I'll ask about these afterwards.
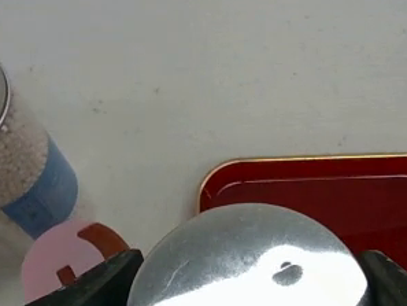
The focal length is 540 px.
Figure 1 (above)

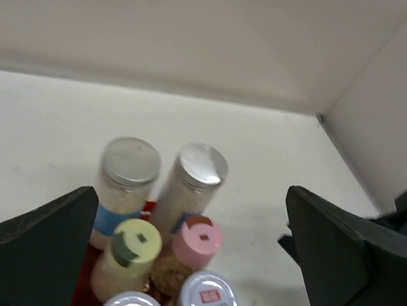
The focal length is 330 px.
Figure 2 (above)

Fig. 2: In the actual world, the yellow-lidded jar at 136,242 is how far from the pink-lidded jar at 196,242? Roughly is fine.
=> 0.06 meters
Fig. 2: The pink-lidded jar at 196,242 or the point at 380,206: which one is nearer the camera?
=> the pink-lidded jar at 196,242
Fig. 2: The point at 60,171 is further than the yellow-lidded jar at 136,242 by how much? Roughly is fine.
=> 0.15 meters
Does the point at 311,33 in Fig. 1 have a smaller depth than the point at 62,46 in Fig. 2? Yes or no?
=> yes
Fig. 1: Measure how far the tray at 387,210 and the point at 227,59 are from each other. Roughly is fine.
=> 0.16 meters
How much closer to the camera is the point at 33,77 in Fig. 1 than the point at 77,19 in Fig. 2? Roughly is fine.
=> 0.14 meters
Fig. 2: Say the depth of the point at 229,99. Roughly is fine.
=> 0.76 meters
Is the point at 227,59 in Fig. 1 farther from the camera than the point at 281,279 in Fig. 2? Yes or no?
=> no
